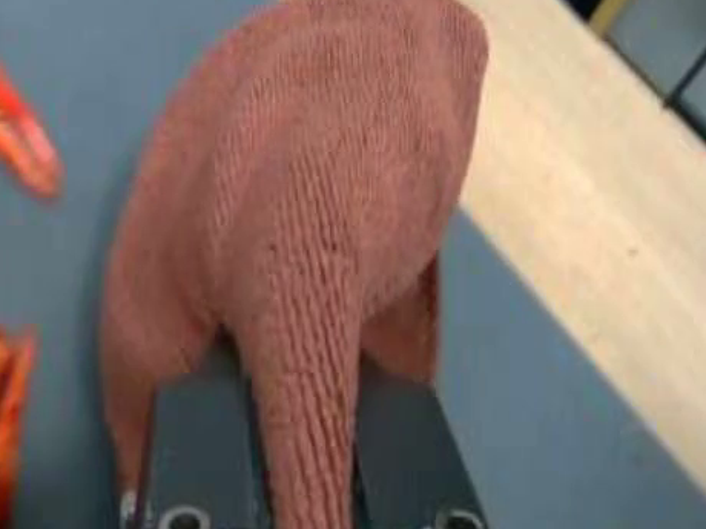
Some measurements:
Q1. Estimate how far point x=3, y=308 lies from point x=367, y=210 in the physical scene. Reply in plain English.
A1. The direct distance between point x=367, y=210 and point x=3, y=308 works out to 9.2 cm.

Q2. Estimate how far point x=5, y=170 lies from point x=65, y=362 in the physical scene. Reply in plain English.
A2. The direct distance between point x=65, y=362 and point x=5, y=170 works out to 4.9 cm.

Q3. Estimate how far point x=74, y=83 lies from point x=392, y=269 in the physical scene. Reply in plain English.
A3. The direct distance between point x=392, y=269 and point x=74, y=83 works out to 13.6 cm.

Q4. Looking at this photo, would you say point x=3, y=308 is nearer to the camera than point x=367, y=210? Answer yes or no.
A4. no

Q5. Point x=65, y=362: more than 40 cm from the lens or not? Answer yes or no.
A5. no

